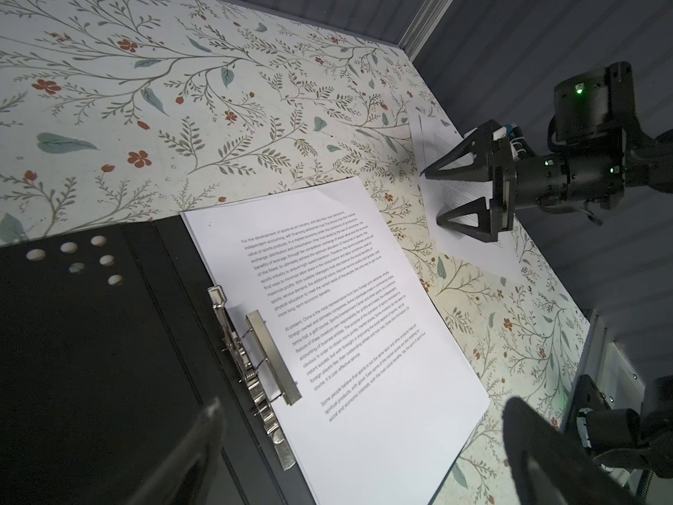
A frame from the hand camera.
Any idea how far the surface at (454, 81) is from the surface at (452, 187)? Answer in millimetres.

roughly 330 millimetres

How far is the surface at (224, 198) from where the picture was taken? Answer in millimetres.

Close to 278 millimetres.

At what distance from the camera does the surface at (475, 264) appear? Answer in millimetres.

I'd estimate 426 millimetres.

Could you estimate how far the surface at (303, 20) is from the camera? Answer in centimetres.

49.6 centimetres, roughly.

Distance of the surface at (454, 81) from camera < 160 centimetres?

yes

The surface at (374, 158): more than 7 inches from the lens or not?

yes

